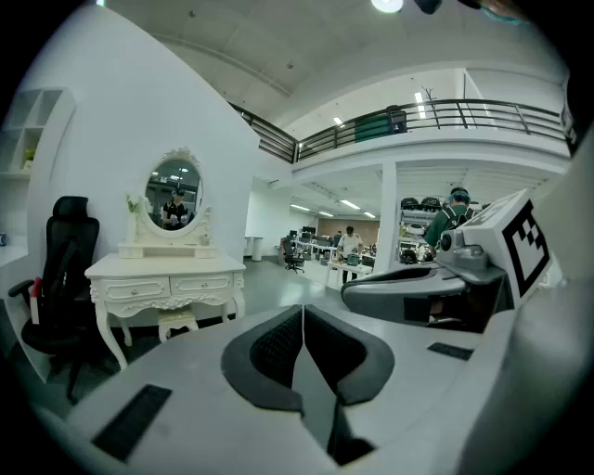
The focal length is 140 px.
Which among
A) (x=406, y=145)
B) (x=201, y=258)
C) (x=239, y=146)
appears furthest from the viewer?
(x=406, y=145)

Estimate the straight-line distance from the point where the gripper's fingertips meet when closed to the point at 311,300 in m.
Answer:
2.390

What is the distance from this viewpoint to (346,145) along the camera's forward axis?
8.750 ft

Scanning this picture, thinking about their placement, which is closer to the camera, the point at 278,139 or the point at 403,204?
the point at 403,204

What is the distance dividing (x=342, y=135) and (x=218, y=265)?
3495 mm

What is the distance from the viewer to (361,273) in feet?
7.775

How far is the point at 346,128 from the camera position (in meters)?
2.669

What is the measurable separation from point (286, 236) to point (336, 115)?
12.833ft

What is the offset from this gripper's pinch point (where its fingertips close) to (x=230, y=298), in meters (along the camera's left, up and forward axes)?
(0.488, -0.370, 0.762)

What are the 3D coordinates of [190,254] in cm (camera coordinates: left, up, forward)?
(83.4, -13.3, 91.3)

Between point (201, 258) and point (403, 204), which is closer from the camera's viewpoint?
point (201, 258)

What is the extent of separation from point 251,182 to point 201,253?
2.738 feet

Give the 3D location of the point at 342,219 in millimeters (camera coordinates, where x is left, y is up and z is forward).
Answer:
(-1718, 735, 5553)

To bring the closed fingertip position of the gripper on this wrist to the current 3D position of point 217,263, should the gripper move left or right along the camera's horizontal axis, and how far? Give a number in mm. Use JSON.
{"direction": "left", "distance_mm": 597}

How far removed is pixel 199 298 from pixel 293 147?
13.352 feet

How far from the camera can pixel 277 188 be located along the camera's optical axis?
4372 mm

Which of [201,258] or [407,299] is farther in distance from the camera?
[201,258]

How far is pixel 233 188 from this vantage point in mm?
1209

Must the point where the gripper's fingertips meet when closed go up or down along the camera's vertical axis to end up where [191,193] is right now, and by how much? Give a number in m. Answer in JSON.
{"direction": "up", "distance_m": 0.413}

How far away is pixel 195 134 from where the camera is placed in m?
0.844

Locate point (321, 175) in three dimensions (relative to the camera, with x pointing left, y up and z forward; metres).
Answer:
(-0.506, 1.436, 3.085)

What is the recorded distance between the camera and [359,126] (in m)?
2.453

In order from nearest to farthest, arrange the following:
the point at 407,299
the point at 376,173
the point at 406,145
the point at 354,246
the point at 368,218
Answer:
the point at 407,299 < the point at 406,145 < the point at 376,173 < the point at 354,246 < the point at 368,218

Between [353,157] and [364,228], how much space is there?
3.616m

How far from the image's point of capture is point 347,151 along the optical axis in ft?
7.988

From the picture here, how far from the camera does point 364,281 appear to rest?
118mm

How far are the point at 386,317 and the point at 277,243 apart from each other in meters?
4.621
